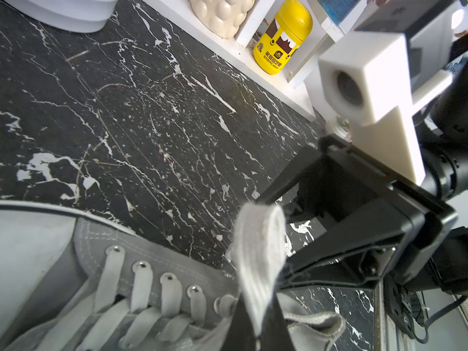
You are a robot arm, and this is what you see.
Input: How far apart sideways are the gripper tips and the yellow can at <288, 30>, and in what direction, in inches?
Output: 2.1 inches right
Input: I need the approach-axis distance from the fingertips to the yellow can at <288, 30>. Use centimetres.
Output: 38.4 centimetres
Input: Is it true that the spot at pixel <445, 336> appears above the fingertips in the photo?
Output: no
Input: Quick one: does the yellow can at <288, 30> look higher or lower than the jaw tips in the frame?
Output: higher
